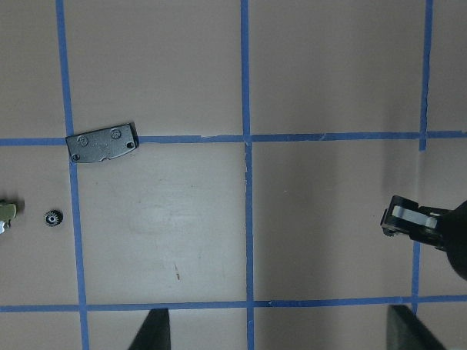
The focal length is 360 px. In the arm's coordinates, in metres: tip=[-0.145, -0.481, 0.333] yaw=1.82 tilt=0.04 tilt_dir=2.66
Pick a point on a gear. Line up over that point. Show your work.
Gear: at (54, 217)
Where the gripper would land: (252, 206)
Error right in the picture ≈ -0.274 m
Error up in the picture ≈ -0.008 m
Picture right, in the arm's axes = (cos(yaw), sin(yaw)) = (cos(1.82), sin(1.82)) = (-0.247, 0.969)
Picture up, in the arm's axes = (-sin(yaw), cos(yaw)) = (-0.969, -0.247)
Move = error right × picture right + error up × picture up = -0.274 × (-0.247, 0.969) + (-0.008) × (-0.969, -0.247) = (0.075, -0.264) m
New position = tip + move = (-0.145, -0.481) + (0.075, -0.264) = (-0.070, -0.745) m
Distance to move = √(0.075² + (-0.264)²) = 0.274 m
Lined up before moving (within 0.02 m)? 0.274 ≥ 0.02, so no
